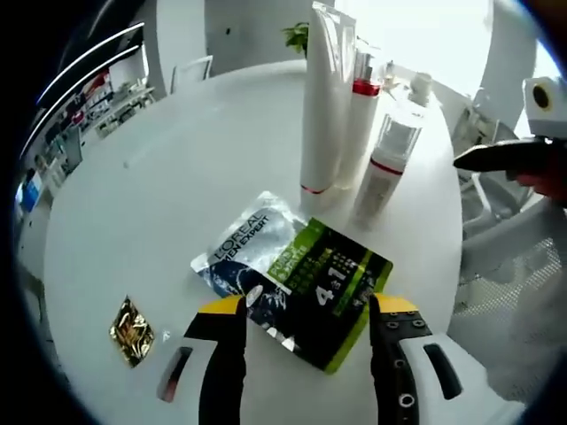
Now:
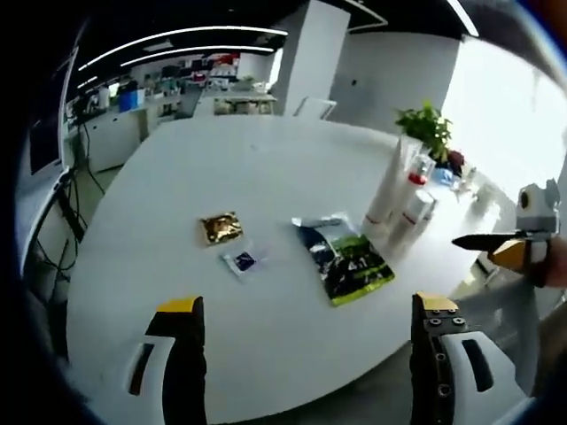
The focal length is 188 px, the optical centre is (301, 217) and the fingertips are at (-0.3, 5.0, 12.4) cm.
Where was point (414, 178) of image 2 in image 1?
[361, 87]
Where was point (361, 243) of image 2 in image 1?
[316, 236]
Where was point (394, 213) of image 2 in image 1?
[348, 162]
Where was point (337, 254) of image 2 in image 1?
[290, 288]
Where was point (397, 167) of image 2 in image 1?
[328, 84]
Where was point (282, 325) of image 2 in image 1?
out of view
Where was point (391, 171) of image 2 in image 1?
[318, 95]
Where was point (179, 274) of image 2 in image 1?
out of view
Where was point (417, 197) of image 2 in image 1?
[392, 121]
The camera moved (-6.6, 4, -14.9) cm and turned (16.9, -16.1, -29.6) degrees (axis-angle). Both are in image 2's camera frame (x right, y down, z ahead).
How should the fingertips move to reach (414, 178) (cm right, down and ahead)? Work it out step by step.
In image 1: (361, 87)
Lens distortion: too large to triangulate
Depth ≈ 27.0 cm
Right of the camera ≈ 18.9 cm
Down from the camera ≈ -6.6 cm
From the fingertips = (right, down, depth) - fingertips = (18.9, -6.6, 27.0) - (-0.3, 5.0, 12.4) = (19.2, -11.6, 14.6) cm
Between the fingers? no
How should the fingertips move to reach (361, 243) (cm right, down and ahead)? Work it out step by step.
In image 1: (316, 236)
Lens distortion: small
Corrected for the turn = (316, 236) rotated by (-16.9, 16.1, 29.6) degrees = (344, 317)
Disparity in y = 317 - 243 = 74 px
Pixels from centre = 317 - 217 = 100 px
Depth = (focal length × move down - pixels from centre × move ahead) / disparity = (188 × 4 - 100 × (-14.9)) / 74 = (752 - (-1490)) / 74 = 2242 / 74 = 30.3 cm
Right of the camera ≈ 10.1 cm
Down from the camera ≈ 4.3 cm
From the fingertips = (right, down, depth) - fingertips = (10.1, 4.3, 30.3) - (-0.3, 5.0, 12.4) = (10.4, -0.7, 17.9) cm
Between the fingers? no
